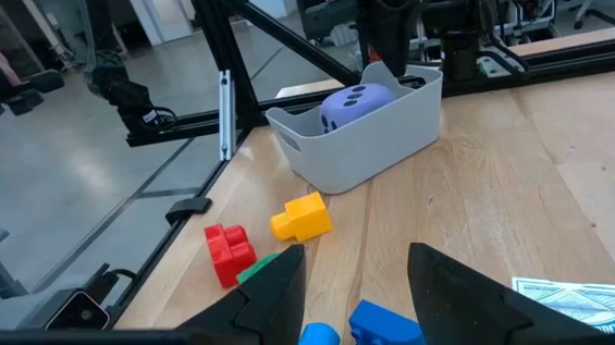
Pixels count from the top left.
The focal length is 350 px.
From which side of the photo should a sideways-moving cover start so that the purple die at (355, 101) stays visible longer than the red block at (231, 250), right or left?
left
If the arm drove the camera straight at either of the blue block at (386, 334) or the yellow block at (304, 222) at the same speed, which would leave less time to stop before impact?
the blue block
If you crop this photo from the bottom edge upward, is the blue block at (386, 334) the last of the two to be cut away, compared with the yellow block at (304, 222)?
no
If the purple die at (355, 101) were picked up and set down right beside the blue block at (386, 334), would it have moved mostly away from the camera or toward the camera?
toward the camera
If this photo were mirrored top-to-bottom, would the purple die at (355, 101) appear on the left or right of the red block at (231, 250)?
right
